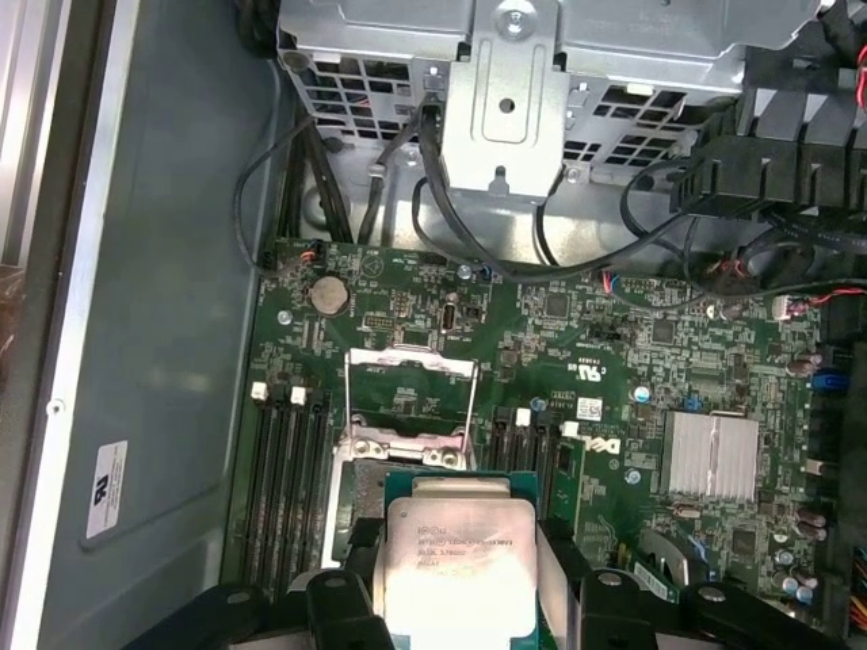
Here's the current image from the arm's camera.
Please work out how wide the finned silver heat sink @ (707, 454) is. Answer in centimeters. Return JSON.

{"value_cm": 4.7}

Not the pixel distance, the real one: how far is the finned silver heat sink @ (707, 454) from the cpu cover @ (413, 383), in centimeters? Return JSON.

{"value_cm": 15.5}

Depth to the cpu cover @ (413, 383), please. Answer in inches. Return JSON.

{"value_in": 11.4}

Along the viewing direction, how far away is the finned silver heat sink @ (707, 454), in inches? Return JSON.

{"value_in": 10.7}

